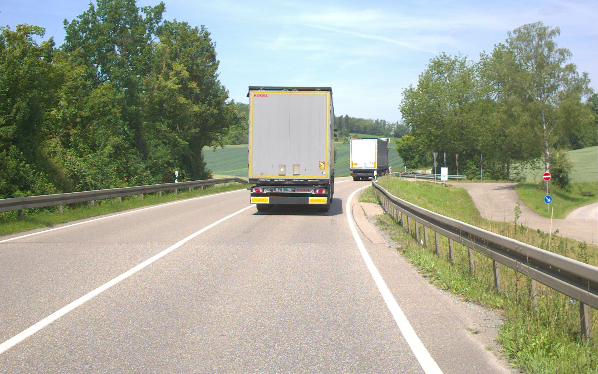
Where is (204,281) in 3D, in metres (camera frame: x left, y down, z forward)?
(1.24, 1.31, 14.26)

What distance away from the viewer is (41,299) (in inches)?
479

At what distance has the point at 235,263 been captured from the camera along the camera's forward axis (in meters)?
17.0

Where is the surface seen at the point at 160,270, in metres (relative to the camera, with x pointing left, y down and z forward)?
(2.01, 1.27, 15.68)

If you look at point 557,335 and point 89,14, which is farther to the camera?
point 89,14

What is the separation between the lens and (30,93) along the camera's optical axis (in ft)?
121

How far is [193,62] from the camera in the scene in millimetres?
66972

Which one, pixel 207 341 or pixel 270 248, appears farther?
pixel 270 248

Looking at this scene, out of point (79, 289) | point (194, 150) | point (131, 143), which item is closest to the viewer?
point (79, 289)

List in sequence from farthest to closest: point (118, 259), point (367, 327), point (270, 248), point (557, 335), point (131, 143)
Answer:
point (131, 143)
point (270, 248)
point (118, 259)
point (367, 327)
point (557, 335)

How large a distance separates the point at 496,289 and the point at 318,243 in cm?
916

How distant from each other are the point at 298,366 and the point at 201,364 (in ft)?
2.46

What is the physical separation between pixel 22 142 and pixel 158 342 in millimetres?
28289

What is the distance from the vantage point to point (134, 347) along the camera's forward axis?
9085 millimetres

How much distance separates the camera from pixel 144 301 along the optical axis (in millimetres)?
12080

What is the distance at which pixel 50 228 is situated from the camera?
84.8ft

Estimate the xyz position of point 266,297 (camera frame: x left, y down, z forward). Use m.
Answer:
(0.36, 1.33, 12.52)

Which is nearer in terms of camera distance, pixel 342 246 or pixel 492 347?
pixel 492 347

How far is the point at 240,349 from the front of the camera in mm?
8960

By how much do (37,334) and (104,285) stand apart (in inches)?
159

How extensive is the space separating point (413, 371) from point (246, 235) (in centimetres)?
1570

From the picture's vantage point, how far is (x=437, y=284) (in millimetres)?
14016

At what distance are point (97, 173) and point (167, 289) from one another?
33284 millimetres
